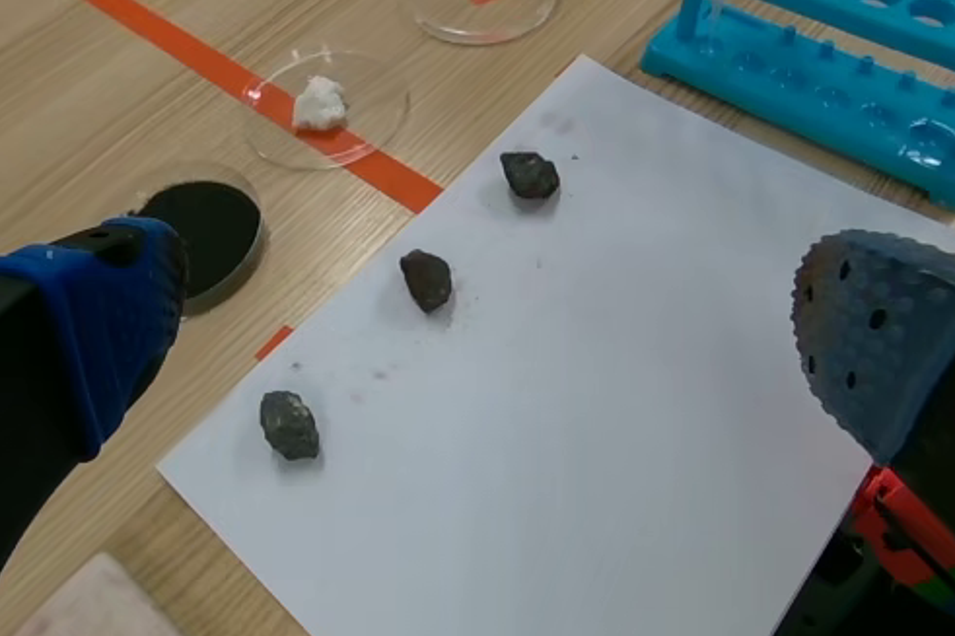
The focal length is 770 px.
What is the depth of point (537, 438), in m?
0.298
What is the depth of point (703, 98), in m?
0.393
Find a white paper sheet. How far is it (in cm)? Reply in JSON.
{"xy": [580, 485], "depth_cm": 28.6}
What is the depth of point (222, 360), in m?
0.336
